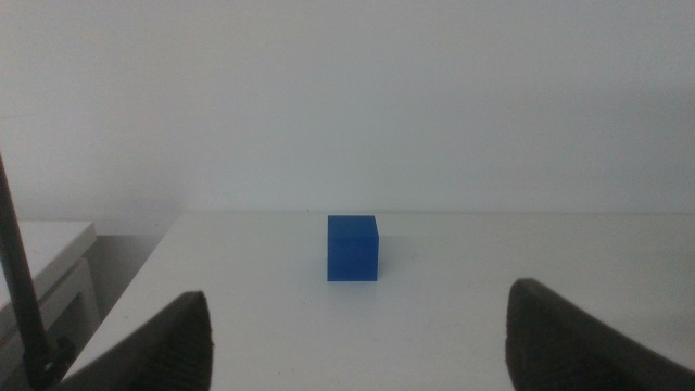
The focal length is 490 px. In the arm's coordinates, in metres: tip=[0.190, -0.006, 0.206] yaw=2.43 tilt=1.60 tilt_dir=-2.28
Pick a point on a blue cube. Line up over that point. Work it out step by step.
Blue cube: pixel (353, 249)
Spot straight below the gripper: below the image
Offset right in the image ≈ 0.002 m
Offset up in the image ≈ 0.330 m
Image right, in the arm's axes = (cos(yaw), sin(yaw)) = (cos(2.43), sin(2.43)) = (-0.757, 0.653)
Image up, in the arm's axes = (-sin(yaw), cos(yaw)) = (-0.653, -0.757)
Move = offset right × image right + offset up × image up = 0.002 × (-0.757, 0.653) + 0.330 × (-0.653, -0.757) = (-0.217, -0.249) m
New position = tip + move = (0.190, -0.006) + (-0.217, -0.249) = (-0.027, -0.255) m
Distance to move = √((-0.217)² + (-0.249)²) = 0.330 m
Lined up before moving (within 0.02 m)? 0.330 ≥ 0.02, so no
